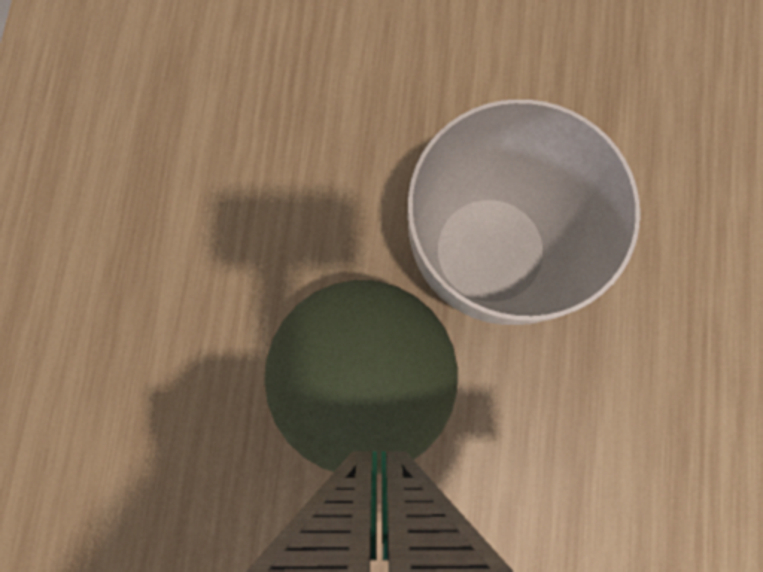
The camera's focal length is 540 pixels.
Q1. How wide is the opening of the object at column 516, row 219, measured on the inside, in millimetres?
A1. roughly 69 mm

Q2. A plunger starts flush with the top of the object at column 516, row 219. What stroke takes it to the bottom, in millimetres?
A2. roughly 59 mm

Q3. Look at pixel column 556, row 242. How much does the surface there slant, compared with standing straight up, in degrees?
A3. roughly 26°

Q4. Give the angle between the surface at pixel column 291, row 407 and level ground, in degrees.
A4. roughly 42°

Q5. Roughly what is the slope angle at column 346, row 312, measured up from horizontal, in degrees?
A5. roughly 36°

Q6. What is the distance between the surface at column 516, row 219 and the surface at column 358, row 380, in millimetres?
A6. roughly 112 mm

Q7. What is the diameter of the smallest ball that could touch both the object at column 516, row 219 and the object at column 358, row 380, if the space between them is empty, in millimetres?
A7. roughly 5 mm

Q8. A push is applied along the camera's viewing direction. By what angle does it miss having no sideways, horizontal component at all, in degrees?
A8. roughly 10°

